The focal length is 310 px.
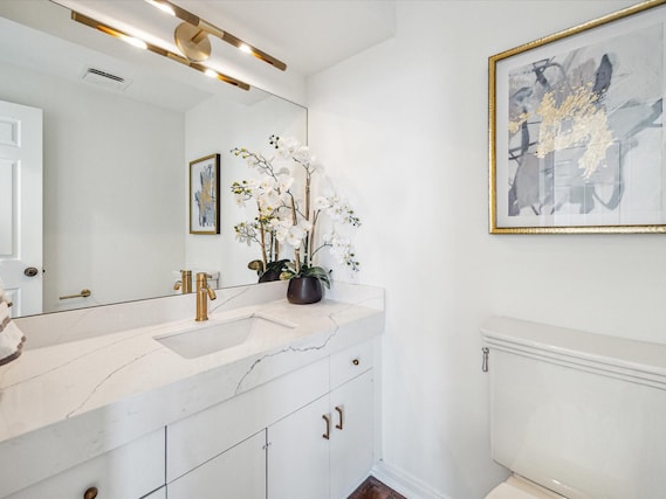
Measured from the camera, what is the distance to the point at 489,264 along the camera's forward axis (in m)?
1.20

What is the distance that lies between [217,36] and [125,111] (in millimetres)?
471

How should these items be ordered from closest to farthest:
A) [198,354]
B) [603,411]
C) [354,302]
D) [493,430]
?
1. [603,411]
2. [493,430]
3. [198,354]
4. [354,302]

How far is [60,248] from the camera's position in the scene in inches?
41.8

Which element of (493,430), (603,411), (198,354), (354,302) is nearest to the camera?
(603,411)

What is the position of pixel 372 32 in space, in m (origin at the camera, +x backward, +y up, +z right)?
(-1.41, 0.99, 0.18)

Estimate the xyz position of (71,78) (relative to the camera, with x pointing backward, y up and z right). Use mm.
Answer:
(-1067, 592, -905)

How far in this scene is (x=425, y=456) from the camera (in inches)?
54.5

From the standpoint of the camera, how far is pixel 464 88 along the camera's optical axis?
1236mm

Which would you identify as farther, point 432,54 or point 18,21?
point 432,54

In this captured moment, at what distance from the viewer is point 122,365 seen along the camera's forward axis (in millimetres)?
858

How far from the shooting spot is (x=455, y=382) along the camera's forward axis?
1.29 m

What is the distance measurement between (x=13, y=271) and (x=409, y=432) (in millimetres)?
1630

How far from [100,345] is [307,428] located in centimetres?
77

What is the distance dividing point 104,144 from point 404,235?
1.24 meters

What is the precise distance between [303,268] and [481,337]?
885 mm

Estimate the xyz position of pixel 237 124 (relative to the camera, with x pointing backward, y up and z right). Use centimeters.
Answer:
(-151, 61, -47)

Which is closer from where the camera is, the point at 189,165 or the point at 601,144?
the point at 601,144

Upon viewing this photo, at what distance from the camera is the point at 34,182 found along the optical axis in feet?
3.31

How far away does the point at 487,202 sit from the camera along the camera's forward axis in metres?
1.19

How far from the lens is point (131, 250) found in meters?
1.22

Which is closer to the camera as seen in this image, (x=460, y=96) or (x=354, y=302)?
(x=460, y=96)

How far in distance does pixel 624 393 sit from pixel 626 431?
101 millimetres
